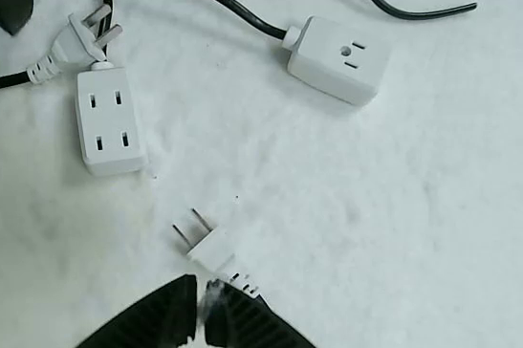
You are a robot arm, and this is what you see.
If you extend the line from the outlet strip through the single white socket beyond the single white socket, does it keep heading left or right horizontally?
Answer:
right
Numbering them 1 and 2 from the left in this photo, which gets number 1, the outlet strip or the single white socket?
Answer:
the outlet strip
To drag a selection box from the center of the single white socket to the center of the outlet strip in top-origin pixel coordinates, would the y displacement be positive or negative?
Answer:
positive
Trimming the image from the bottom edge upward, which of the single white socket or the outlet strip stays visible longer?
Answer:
the single white socket
